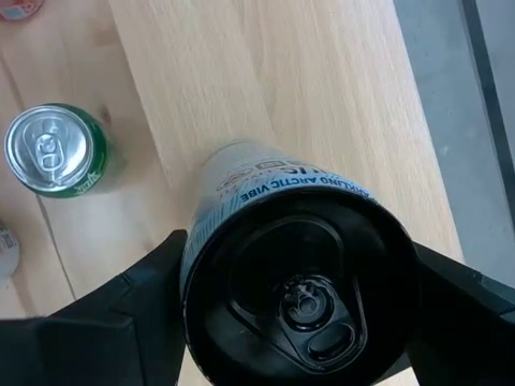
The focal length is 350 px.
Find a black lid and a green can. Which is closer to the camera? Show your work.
Black lid: at (302, 291), depth: about 7.7 cm
Green can: at (58, 148), depth: about 22.7 cm
Compare the depths: 7.7 < 22.7
Closer: black lid
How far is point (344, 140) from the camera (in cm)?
25.1
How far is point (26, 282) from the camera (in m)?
0.331
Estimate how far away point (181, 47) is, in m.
0.224
